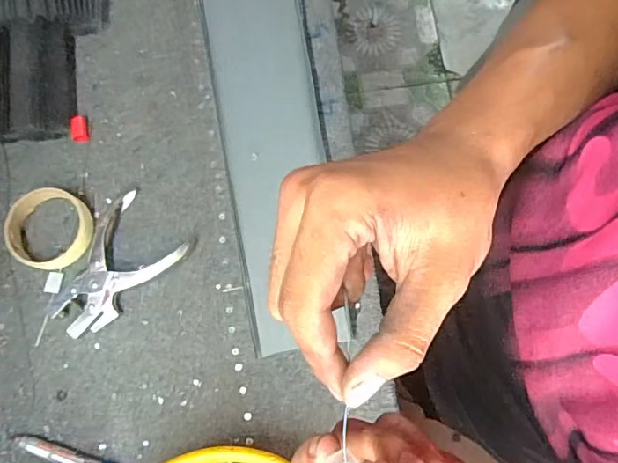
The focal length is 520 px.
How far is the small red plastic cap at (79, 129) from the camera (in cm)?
58.7
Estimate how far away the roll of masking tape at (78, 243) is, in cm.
55.4
